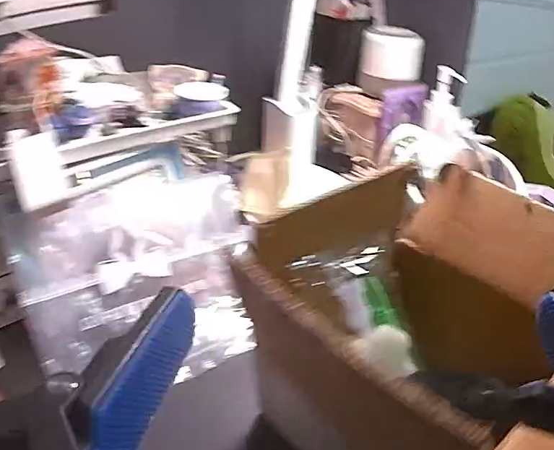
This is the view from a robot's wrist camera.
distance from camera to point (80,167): 36.2cm.
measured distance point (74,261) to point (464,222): 30.8cm.
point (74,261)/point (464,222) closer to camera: Point (464,222).
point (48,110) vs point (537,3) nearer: Point (48,110).
